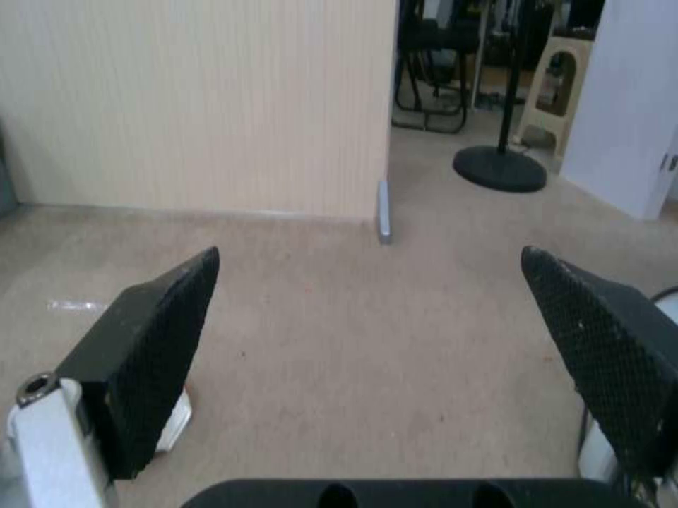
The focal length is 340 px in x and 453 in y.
proximity winner the spot at pixel (200, 82) vs the spot at pixel (624, 200): spot at pixel (200, 82)
camera-to-spot at pixel (458, 317) distance (inches): 32.0
the spot at pixel (531, 170) depth value (inches): 58.9
estimated depth of the spot at pixel (390, 414) (inches): 24.1
depth to the spot at pixel (323, 215) (inches): 46.3
estimated depth of the spot at pixel (462, 167) (inches): 58.6
